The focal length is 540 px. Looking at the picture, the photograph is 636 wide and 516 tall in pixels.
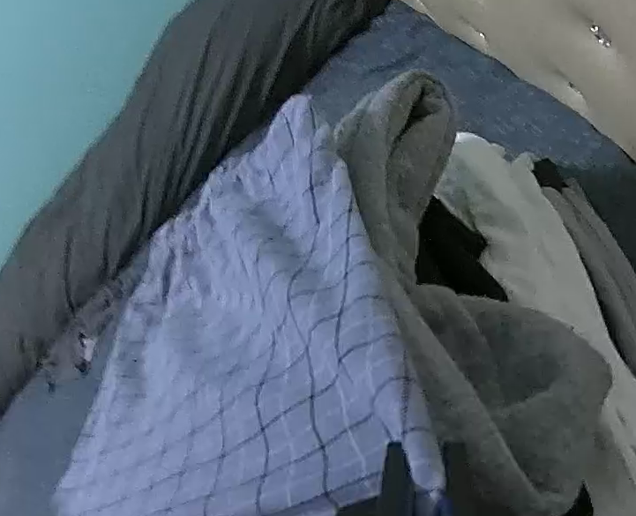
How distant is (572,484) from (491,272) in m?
0.15

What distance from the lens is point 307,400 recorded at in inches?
5.34

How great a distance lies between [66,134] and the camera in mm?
1199

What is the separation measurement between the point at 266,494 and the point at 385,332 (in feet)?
0.17

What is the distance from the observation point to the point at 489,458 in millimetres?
115

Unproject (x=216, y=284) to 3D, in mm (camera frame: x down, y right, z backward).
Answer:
(10, -42, -221)

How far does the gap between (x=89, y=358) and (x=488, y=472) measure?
100.6cm

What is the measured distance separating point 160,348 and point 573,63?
0.33m

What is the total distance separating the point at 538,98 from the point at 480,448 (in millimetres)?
434

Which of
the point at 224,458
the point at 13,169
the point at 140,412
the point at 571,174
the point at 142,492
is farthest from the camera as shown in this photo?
the point at 13,169

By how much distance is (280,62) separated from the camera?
0.85 meters

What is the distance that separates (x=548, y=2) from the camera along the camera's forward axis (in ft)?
1.00

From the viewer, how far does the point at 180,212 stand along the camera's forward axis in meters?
1.00

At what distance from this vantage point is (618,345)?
238mm

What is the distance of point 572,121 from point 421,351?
0.36m

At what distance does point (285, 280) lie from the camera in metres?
0.17

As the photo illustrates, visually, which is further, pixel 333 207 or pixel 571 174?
pixel 571 174

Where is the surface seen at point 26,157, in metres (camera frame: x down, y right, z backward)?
(-0.264, -0.738, -1.206)

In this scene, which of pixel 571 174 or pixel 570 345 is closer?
pixel 570 345

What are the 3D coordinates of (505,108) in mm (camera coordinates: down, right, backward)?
(-151, 178, -496)

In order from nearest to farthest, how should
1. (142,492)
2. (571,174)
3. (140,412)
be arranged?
(142,492)
(140,412)
(571,174)

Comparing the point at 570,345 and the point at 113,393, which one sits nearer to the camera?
the point at 570,345

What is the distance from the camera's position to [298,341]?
0.496ft
